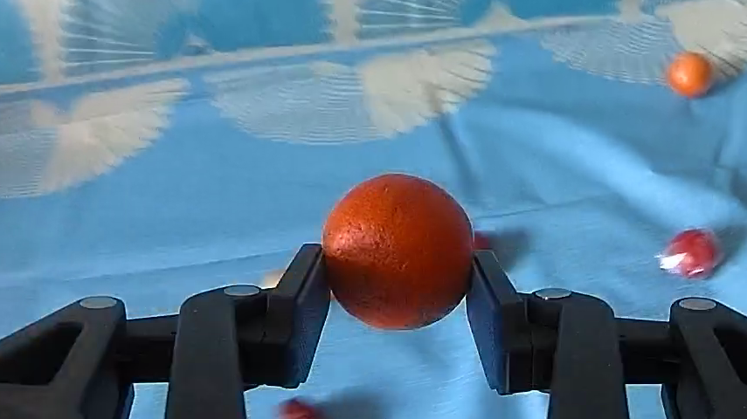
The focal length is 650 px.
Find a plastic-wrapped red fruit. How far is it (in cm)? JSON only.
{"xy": [693, 256], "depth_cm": 34.3}
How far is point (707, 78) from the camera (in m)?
0.490
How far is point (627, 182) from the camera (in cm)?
42.6
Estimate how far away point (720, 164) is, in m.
0.429
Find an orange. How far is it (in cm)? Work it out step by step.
Pixel: (397, 240)
Opposite edges: (324, 251), (471, 251)
Size in the image = 471 − 324 = 147 px
Physical size ≈ 3.0 cm
Distance from the camera = focal length × physical size ÷ size in the image = 650 × 3.0 ÷ 147 = 13.3 cm
